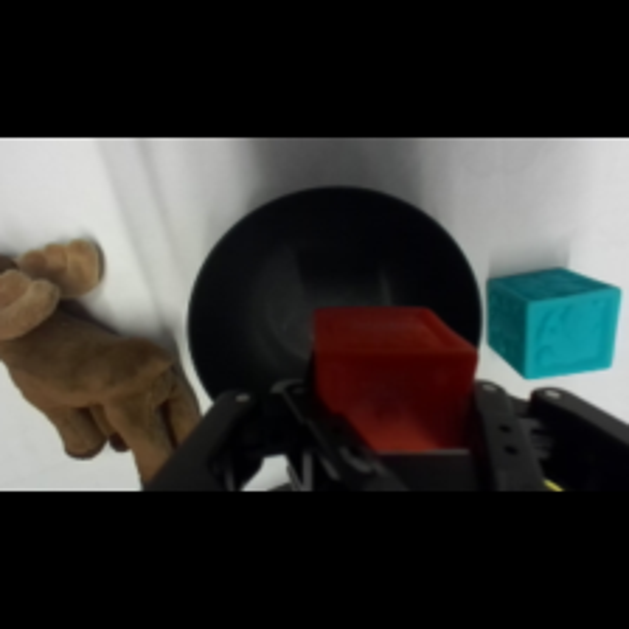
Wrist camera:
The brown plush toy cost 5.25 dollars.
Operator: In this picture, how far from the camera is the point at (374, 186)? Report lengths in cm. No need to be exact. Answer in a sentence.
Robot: In this image, the depth of the point at (374, 186) is roughly 23 centimetres.
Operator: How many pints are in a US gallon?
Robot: Eight pints
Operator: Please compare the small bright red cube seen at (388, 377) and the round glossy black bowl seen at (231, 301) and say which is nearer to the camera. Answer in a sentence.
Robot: In the depth comparison of the small bright red cube seen at (388, 377) and the round glossy black bowl seen at (231, 301), the closer one is the small bright red cube.
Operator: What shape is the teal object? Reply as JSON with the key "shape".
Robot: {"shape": "cube"}
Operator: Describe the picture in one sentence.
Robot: A gripper holds a red block over a black bowl on a white surface, with a brown plush toy on the left and a teal block on the right.
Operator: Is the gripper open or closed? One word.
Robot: Open
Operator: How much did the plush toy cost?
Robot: The plush toy cost 5.25 dollars.
